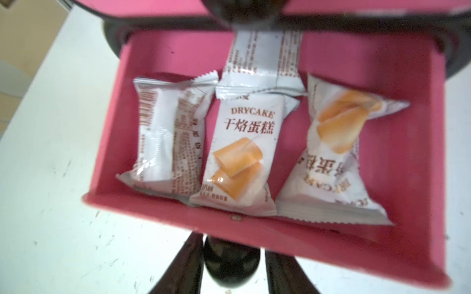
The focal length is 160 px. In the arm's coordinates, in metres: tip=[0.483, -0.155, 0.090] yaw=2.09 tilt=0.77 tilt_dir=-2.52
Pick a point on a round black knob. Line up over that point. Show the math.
Round black knob: at (229, 269)
Spot straight below the gripper: (234, 238)
Offset right in the image ~ 0.000 m
Offset up in the image ~ -0.008 m
Image right, in the arm's axes = (cos(yaw), sin(yaw)) = (cos(2.09), sin(2.09)) = (-0.496, 0.868)
Image up, in the arm's axes = (-sin(yaw), cos(yaw)) = (-0.868, -0.496)
Move = offset right * image right + offset up * image up = 0.000 * (-0.496, 0.868) + (-0.008) * (-0.868, -0.496) = (0.007, 0.004) m
Goal = tip + move = (0.483, -0.155) + (0.007, 0.004) = (0.490, -0.151) m
Length of the move = sqrt(0.007**2 + 0.004**2) = 0.008 m
Lined up to begin with (within 0.02 m)? 0.008 < 0.02, so yes
